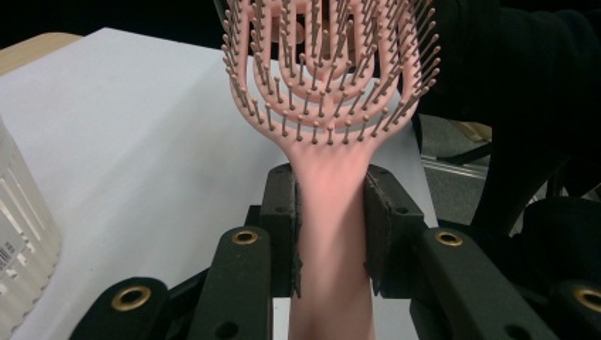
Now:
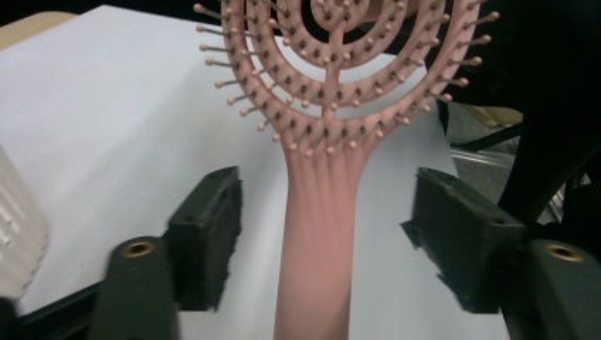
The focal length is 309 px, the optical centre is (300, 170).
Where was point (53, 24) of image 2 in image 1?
[58, 46]
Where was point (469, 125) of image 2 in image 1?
[455, 139]
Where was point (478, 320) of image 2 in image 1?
hidden
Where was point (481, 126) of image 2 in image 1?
[466, 141]
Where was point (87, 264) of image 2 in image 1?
[96, 269]
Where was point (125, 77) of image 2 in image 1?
[127, 97]
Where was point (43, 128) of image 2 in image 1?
[52, 145]
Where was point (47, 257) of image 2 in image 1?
[60, 263]
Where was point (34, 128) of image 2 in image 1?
[44, 145]
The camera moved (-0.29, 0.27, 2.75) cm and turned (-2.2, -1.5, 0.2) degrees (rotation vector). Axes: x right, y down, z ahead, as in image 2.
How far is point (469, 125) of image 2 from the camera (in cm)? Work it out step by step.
In image 1: (455, 139)
Lens distortion: small
Without the rotation = (455, 139) rotated by (2.2, 1.5, -0.2) degrees = (466, 126)
Disparity in x = 466 - 469 = -3 px, too small to triangulate
Depth ≈ 152.7 cm
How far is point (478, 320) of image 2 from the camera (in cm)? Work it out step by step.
In image 1: hidden, so can't triangulate
Depth ≈ 18.7 cm
